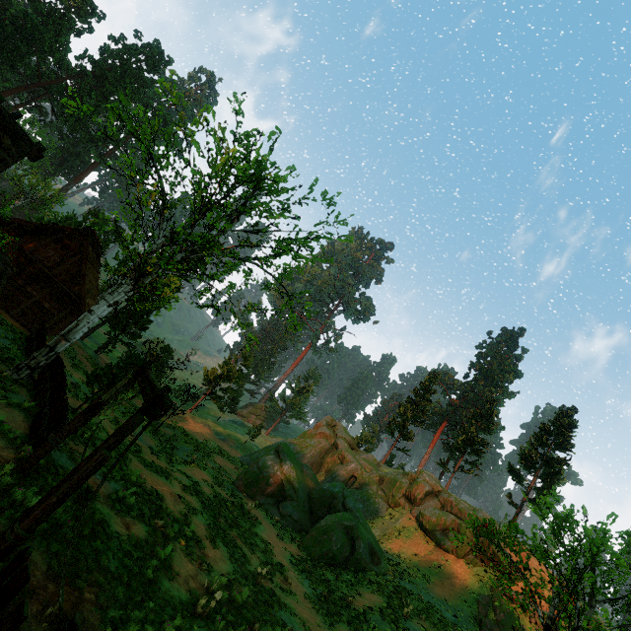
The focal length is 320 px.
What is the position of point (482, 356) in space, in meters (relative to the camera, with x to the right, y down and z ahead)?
(33.47, 8.19, 63.19)

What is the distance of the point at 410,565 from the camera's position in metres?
25.4

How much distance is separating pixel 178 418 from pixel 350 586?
1070 inches

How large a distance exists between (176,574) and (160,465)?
1088 centimetres

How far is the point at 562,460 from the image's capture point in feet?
109

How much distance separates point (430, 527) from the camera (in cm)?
2808

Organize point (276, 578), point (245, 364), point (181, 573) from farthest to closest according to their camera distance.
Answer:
point (245, 364) → point (276, 578) → point (181, 573)

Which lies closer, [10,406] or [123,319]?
[10,406]

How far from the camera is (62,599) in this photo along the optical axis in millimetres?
5254

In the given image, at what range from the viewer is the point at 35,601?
533cm

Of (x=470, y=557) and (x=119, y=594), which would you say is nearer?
(x=119, y=594)

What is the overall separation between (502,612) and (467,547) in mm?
4433

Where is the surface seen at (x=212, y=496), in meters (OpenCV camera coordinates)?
(-6.35, 11.15, 19.44)

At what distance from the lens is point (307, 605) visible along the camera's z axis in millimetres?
14641

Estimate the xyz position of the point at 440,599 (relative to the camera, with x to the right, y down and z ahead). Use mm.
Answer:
(8882, 20257, 22469)

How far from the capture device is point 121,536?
870 cm

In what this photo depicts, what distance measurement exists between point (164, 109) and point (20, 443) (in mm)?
79746

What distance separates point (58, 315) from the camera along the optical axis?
2330 cm

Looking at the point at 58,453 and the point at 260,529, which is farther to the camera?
the point at 260,529

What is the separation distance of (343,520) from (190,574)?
16172mm

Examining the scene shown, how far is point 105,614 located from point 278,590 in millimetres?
10470

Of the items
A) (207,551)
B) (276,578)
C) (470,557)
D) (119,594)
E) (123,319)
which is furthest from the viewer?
(123,319)

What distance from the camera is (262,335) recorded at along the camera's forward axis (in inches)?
3007
